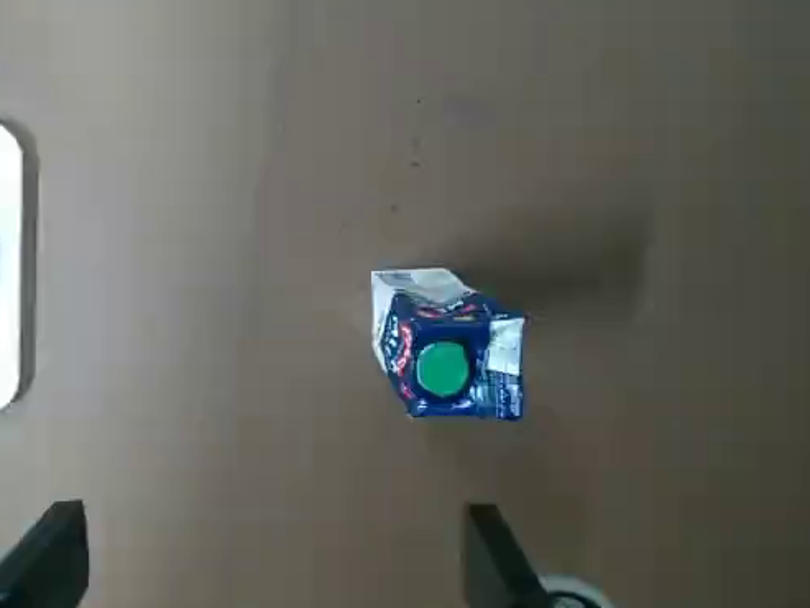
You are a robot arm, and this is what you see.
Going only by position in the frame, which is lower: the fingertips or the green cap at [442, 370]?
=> the fingertips
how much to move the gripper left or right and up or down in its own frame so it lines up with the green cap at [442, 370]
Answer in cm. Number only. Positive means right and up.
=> 8.9, -2.7
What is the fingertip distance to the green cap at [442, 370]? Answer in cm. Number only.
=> 26.5
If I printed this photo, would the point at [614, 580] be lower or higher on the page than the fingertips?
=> lower
